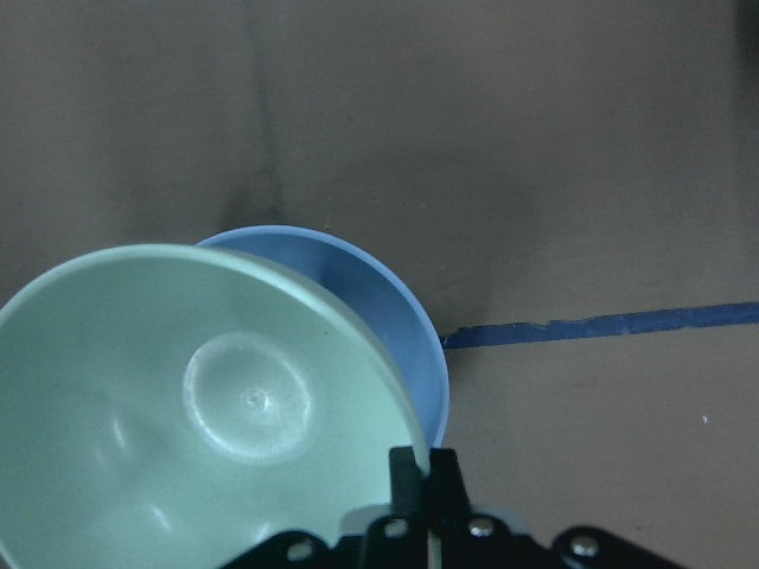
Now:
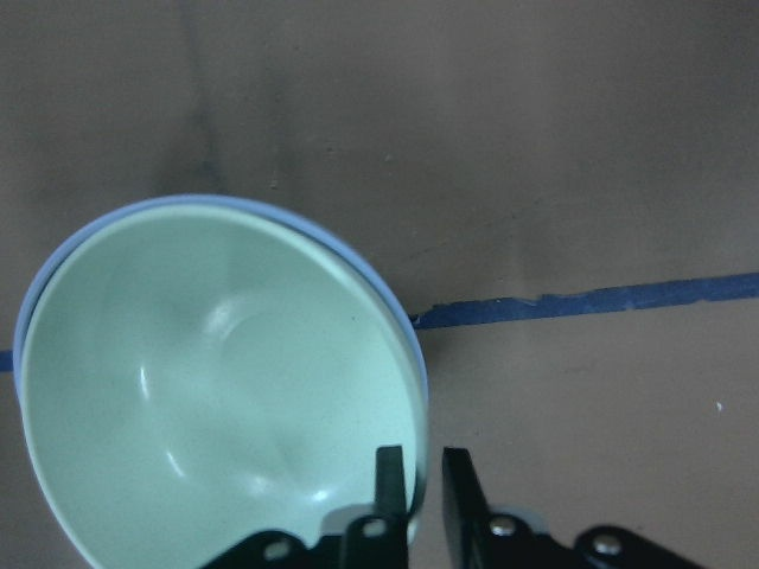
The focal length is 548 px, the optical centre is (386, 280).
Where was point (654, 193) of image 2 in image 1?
[643, 237]
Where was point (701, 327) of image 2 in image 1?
[687, 350]
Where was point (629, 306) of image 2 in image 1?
[624, 331]
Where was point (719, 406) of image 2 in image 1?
[705, 419]
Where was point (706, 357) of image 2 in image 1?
[692, 376]
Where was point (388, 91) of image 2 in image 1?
[423, 152]
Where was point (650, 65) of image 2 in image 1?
[638, 133]
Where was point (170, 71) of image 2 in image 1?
[246, 134]
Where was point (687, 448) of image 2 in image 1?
[678, 456]
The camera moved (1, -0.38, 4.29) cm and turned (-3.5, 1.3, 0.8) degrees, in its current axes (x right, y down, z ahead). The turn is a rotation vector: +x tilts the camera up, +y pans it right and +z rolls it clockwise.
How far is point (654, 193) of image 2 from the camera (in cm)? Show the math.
Match in image 1: (643, 237)
Lens distortion: small
Without the rotation = (643, 237) rotated by (3.5, -1.3, -0.8) degrees = (629, 200)
Parallax in x = 629 − 654 = -25 px
Pixels from centre = 629 − 386 = 243 px
Depth = (focal length × move right − pixels from centre × move ahead) ÷ parallax = (548 × 1 − 243 × 4.29) ÷ (-25) = (548 − 1042.47) ÷ (-25) = -494.47 ÷ (-25) = 19.8 cm
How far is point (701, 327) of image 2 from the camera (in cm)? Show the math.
Match in image 1: (687, 350)
Lens distortion: small
Without the rotation = (687, 350) rotated by (3.5, -1.3, -0.8) degrees = (670, 312)
Parallax in x = 670 − 701 = -31 px
Pixels from centre = 670 − 386 = 284 px
Depth = (focal length × move right − pixels from centre × move ahead) ÷ parallax = (548 × 1 − 284 × 4.29) ÷ (-31) = (548 − 1218.36) ÷ (-31) = -670.36 ÷ (-31) = 21.6 cm
